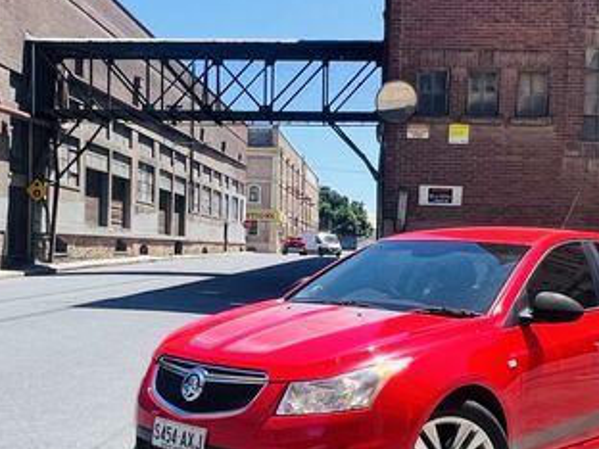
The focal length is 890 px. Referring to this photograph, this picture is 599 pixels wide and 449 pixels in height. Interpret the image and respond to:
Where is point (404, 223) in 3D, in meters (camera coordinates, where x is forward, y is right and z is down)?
(19.64, 2.31, -0.01)

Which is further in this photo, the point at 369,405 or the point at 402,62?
the point at 402,62

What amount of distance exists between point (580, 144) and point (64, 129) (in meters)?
23.9

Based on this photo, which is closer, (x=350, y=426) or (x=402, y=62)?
(x=350, y=426)

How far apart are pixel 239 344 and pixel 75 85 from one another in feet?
114

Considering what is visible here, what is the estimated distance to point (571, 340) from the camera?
5.12 meters

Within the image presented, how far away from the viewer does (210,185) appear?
66599mm

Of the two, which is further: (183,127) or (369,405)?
(183,127)

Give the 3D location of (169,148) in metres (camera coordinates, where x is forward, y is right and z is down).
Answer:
(54.42, -7.72, -4.47)

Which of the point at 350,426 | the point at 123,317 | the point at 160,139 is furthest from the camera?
the point at 160,139

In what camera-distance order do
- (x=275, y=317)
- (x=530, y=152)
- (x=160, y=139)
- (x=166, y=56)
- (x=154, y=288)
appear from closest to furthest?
(x=275, y=317) < (x=530, y=152) < (x=154, y=288) < (x=166, y=56) < (x=160, y=139)

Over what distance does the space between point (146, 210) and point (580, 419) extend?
1819 inches

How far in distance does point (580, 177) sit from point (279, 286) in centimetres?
882

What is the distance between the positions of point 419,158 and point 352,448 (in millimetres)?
16306

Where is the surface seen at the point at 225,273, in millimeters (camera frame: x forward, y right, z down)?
(32826, -2693, 1819)

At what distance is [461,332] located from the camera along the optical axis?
4.55 meters

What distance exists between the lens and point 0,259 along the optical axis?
31604mm

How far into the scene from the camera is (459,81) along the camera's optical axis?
64.8 feet

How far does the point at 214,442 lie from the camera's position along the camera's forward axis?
164 inches

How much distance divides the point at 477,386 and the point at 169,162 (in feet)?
168

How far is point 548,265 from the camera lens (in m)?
5.37

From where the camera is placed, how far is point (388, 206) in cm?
1993

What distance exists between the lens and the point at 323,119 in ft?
99.3
